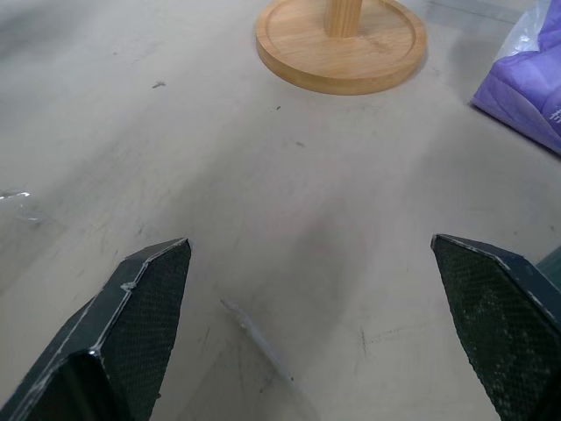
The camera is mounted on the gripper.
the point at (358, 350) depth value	13.2 cm
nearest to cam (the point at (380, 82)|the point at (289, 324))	The point at (289, 324)
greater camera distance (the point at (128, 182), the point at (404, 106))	The point at (404, 106)
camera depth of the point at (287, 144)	19.3 cm
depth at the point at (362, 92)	22.2 cm
